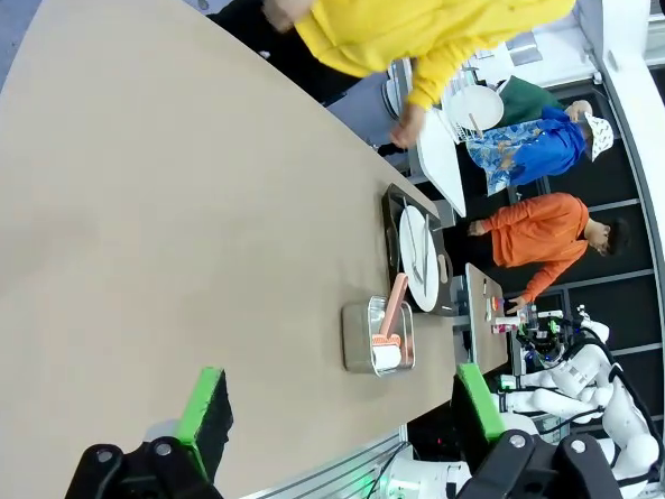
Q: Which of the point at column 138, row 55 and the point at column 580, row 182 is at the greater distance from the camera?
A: The point at column 580, row 182 is further.
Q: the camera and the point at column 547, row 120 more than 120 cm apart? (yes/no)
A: Yes.
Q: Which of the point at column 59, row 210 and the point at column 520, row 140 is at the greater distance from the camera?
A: Looks like the point at column 520, row 140.
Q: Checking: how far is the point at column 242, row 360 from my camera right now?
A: Approximately 43.6 cm.
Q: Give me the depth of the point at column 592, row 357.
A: About 102.9 cm from the camera.
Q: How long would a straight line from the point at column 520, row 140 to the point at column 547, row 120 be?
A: Estimated: 20.3 cm.
